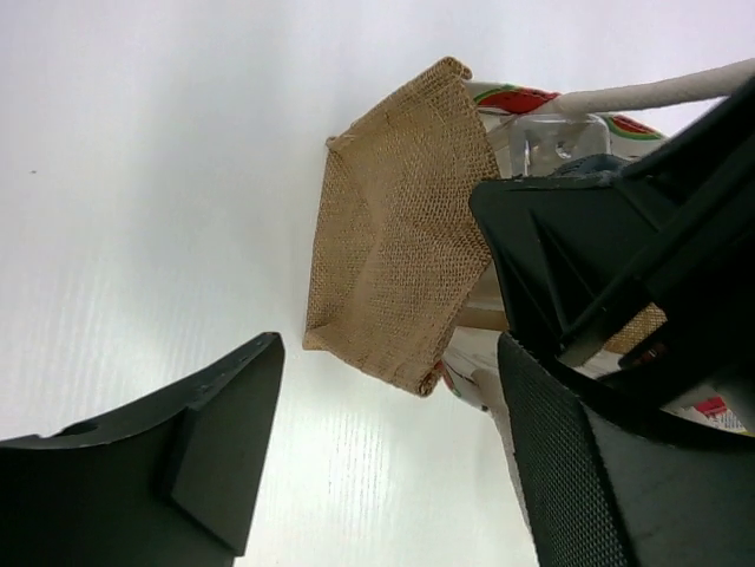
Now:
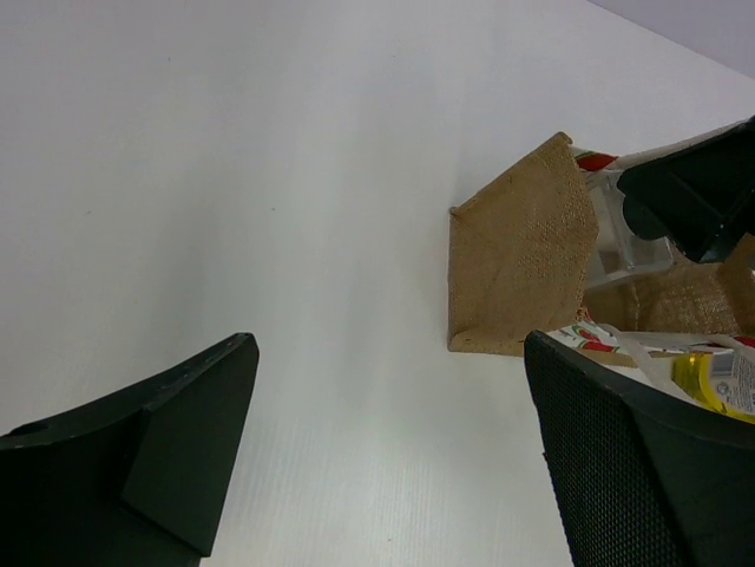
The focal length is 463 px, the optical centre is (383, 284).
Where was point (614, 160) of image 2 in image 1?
[549, 99]
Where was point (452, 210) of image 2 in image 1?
[329, 144]
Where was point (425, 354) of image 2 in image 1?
hidden
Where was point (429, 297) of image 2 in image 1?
[287, 270]
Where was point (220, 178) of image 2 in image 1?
out of view
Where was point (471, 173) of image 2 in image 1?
[364, 81]
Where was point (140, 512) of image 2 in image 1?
on the gripper
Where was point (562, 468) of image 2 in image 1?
on the gripper
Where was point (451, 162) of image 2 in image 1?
[334, 63]
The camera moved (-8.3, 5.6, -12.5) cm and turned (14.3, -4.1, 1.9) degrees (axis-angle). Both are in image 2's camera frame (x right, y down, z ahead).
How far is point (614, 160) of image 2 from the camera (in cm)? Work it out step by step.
Same point in image 1: (549, 99)
Lens distortion: small
With the camera's turn undone = (549, 99) rotated by (-14.3, 4.1, -1.9) degrees = (571, 215)
Parallax in y = 215 − 160 = 55 px
Pixels from centre = 215 − 284 = -69 px
Depth = (focal length × move down − pixels from centre × move ahead) ÷ parallax = (463 × 5.6 − (-69) × (-12.5)) ÷ 55 = (2592.8 − 862.5) ÷ 55 = 1730.3 ÷ 55 = 31.5 cm
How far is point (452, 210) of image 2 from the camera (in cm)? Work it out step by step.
Same point in image 1: (329, 144)
Lens distortion: small
With the camera's turn undone = (329, 144) rotated by (-14.3, 4.1, -1.9) degrees = (362, 265)
Parallax in x = 362 − 452 = -90 px
Pixels from centre = 362 − 383 = -21 px
Depth = (focal length × move right − pixels from centre × move ahead) ÷ parallax = (463 × (-8.3) − (-21) × (-12.5)) ÷ (-90) = (-3842.9 − 262.5) ÷ (-90) = -4105.4 ÷ (-90) = 45.6 cm
